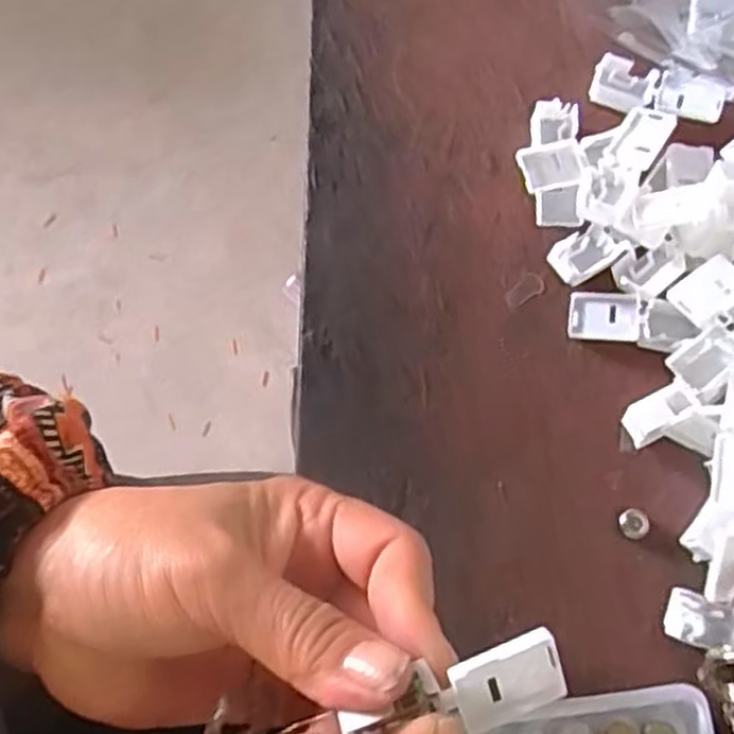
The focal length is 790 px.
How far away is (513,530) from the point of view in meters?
0.30

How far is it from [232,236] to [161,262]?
0.352 ft

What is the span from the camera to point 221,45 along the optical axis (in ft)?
4.08

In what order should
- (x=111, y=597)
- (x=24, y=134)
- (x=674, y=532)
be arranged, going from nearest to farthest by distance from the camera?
(x=111, y=597)
(x=674, y=532)
(x=24, y=134)

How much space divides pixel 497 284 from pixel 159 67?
3.512 feet

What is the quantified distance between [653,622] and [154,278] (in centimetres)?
93.7

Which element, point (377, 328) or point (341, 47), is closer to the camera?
point (377, 328)

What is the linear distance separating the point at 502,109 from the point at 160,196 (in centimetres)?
87.4

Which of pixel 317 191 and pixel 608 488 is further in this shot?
pixel 317 191

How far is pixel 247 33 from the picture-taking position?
1238mm

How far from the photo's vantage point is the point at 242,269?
109.8 centimetres

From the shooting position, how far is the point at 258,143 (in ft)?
3.82

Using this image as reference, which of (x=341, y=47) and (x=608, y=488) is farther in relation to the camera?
(x=341, y=47)

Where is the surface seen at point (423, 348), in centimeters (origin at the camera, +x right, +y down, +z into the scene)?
(2.3, -0.8, 32.1)

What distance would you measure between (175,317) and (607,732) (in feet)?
2.98

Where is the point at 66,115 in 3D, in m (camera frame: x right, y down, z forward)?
(-0.453, -0.379, 1.183)

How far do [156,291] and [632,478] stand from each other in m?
0.90

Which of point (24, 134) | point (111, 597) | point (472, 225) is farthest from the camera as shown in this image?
point (24, 134)

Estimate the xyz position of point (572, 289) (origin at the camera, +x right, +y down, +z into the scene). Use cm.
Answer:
(8.5, -3.2, 32.7)

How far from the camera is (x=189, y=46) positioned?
4.088 ft

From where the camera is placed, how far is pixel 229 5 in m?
1.26

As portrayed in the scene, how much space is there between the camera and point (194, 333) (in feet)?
3.54

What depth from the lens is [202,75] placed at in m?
1.22
